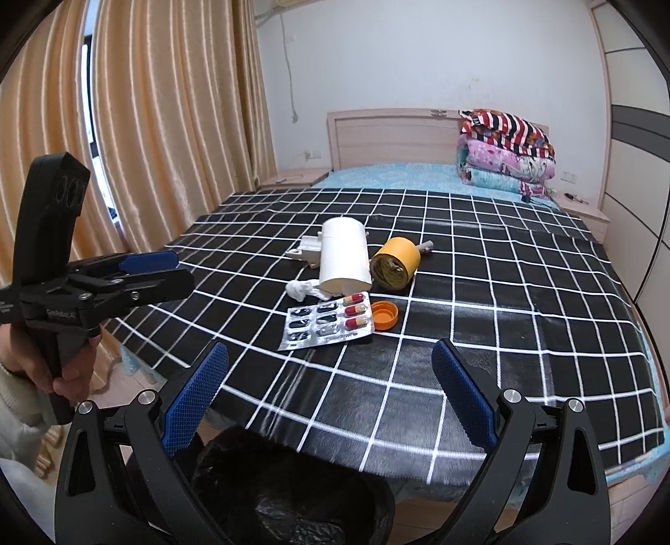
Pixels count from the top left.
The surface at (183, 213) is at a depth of 136 cm.
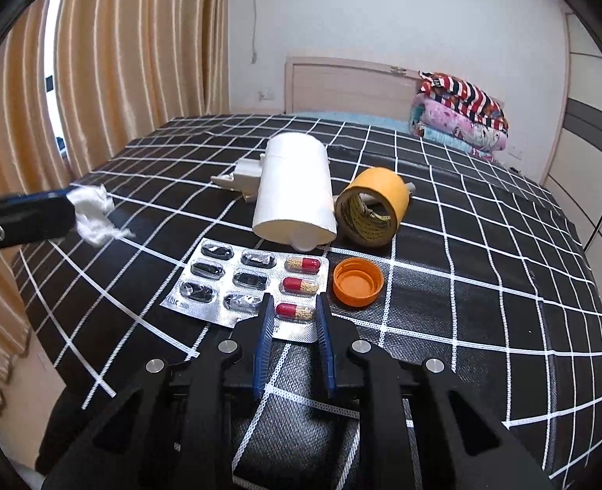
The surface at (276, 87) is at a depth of 176 cm.
